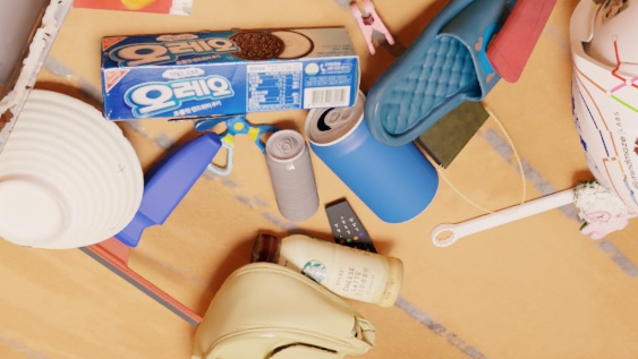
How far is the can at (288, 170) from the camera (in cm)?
103.7
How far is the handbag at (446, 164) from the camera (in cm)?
108.0
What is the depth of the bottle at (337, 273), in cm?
112.6
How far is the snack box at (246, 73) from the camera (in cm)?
93.2
